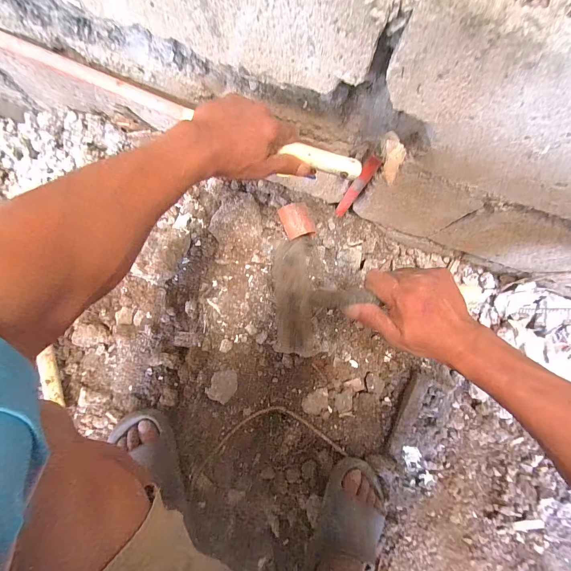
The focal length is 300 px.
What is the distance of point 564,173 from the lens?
14.24 inches

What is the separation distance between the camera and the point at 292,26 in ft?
0.956

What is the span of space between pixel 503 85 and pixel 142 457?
71.5 cm

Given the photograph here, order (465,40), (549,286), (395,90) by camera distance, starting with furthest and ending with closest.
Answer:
(549,286)
(395,90)
(465,40)

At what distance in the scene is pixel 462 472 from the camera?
0.607 m

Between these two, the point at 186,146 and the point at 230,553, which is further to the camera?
the point at 230,553

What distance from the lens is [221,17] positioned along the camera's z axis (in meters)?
0.305

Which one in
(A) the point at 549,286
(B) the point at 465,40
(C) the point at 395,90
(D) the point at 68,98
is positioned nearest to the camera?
(B) the point at 465,40

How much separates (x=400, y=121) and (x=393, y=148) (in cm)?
11.0

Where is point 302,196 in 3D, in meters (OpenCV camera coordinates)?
(0.034, -0.182, 0.609)

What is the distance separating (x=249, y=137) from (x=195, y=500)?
0.609 metres

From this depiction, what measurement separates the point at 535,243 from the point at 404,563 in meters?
0.635

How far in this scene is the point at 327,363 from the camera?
632 millimetres

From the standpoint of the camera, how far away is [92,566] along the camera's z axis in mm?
191

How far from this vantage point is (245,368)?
1.948 ft

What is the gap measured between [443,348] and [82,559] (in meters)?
0.337

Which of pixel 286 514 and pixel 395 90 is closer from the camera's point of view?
pixel 395 90

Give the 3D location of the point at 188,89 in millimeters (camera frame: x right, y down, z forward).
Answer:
(-137, -276, 419)

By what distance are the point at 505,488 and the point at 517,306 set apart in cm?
37.3

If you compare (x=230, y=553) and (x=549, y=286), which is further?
(x=549, y=286)

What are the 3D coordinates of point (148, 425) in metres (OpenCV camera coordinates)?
(-0.247, 0.252, 0.537)

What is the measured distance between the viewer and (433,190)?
0.472m

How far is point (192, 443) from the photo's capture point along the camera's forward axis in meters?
0.561
